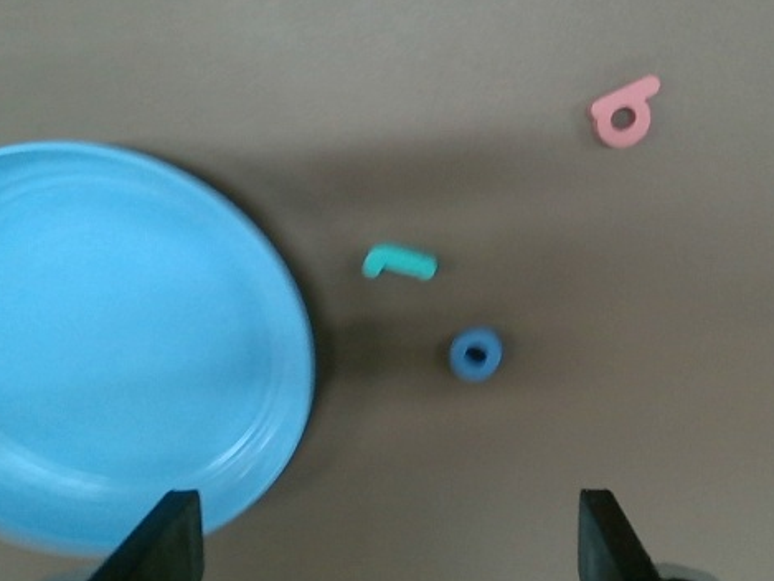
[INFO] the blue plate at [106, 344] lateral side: left
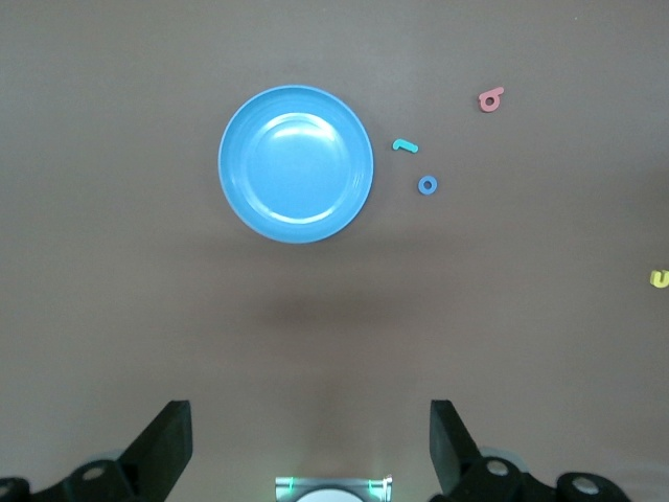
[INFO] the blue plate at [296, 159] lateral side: left
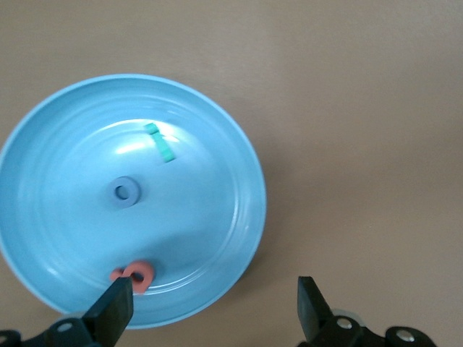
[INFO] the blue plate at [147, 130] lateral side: left
